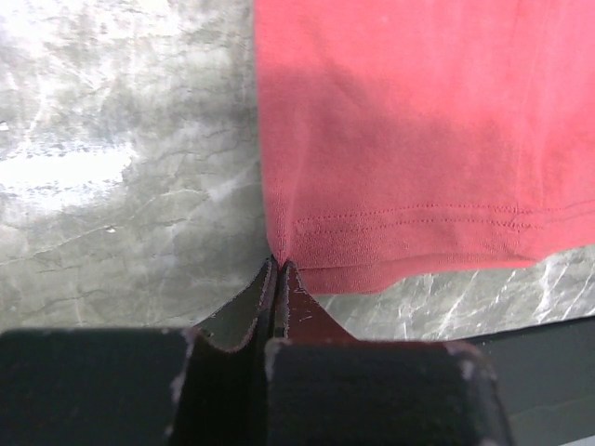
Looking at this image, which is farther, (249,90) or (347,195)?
(347,195)

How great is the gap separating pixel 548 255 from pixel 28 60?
23.3 centimetres

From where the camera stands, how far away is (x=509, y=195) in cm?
16.0

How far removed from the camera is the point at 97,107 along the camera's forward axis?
0.12m

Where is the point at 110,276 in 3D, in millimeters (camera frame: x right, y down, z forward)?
(-71, 19, 137)

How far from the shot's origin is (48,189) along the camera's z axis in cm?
12.0

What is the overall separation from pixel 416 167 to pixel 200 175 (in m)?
0.09

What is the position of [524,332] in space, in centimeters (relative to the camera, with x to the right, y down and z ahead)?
(13.8, 6.4, 21.7)

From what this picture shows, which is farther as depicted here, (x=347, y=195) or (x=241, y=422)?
(x=347, y=195)

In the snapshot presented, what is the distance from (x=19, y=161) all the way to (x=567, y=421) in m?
0.37

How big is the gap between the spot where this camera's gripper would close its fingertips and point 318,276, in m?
0.02

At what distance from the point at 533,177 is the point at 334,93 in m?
0.10

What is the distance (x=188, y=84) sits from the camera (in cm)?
11.9

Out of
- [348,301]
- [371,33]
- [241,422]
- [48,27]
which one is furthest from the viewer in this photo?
[348,301]

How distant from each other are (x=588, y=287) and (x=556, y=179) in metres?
0.10

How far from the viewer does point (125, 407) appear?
0.03 meters

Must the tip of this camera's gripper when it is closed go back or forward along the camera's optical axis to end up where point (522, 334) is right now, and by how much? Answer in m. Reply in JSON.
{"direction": "forward", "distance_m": 0.067}

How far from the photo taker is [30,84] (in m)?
0.11

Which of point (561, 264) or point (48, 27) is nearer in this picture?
point (48, 27)

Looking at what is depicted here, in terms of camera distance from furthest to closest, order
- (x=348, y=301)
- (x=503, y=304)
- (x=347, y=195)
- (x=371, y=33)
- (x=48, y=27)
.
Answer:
(x=503, y=304) → (x=348, y=301) → (x=347, y=195) → (x=371, y=33) → (x=48, y=27)

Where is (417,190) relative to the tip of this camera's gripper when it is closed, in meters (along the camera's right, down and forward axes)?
(0.057, -0.032, 0.002)

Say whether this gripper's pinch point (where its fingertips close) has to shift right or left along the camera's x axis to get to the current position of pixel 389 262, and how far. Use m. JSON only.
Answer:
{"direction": "right", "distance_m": 0.047}

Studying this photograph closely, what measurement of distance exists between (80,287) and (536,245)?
0.664 feet

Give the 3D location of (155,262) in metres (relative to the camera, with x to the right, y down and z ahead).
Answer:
(-0.054, 0.014, 0.140)

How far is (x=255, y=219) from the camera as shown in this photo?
14.4 centimetres

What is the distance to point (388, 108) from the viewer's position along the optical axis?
5.36 inches

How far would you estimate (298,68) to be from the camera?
12.4cm
